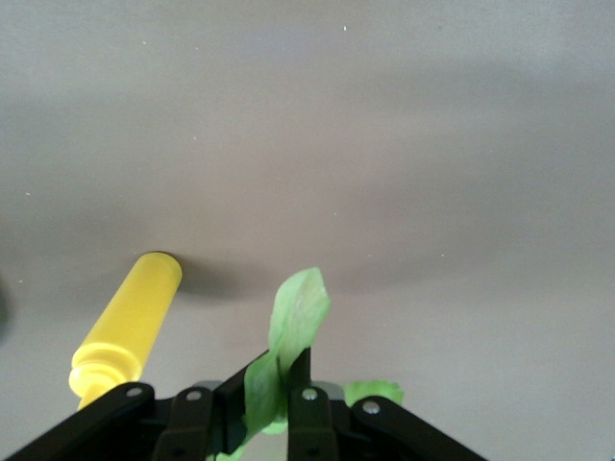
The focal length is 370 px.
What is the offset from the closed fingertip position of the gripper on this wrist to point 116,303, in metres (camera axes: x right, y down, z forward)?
(-0.148, -0.001, 0.140)

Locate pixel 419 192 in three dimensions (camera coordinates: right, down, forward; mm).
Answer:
(108, -39, 366)

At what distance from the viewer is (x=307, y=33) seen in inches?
11.67

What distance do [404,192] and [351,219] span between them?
0.06 meters

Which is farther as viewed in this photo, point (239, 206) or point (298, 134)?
point (239, 206)

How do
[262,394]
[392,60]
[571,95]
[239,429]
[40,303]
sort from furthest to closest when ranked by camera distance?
[40,303]
[571,95]
[392,60]
[262,394]
[239,429]

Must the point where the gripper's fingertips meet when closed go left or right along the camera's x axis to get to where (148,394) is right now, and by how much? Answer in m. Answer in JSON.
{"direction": "left", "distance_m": 0.035}

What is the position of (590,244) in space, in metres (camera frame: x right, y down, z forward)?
(0.311, 0.014, 0.409)

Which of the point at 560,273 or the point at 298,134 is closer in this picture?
the point at 298,134

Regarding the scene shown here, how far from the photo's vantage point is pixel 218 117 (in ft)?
1.05

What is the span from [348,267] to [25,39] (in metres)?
0.34

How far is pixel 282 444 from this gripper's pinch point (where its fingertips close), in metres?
0.45

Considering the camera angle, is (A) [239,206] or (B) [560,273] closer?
(A) [239,206]

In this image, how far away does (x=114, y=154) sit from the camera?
33.0 centimetres

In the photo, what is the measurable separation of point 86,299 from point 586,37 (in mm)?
538

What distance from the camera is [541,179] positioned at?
1.207 ft

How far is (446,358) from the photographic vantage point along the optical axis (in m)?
0.47

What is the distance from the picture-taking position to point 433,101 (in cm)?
32.7

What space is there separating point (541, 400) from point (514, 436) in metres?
0.08

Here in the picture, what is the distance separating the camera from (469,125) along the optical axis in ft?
1.11

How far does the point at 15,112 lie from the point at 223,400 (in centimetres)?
33.1

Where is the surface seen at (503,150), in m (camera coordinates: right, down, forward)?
(0.184, -0.078, 0.352)

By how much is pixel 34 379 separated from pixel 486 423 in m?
0.61

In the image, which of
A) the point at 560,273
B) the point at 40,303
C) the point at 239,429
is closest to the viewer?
the point at 239,429

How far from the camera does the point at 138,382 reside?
107 millimetres

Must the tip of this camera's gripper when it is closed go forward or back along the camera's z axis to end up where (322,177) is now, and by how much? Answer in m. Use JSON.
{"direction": "forward", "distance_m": 0.188}

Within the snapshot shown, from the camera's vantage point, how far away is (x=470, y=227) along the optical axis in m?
0.39
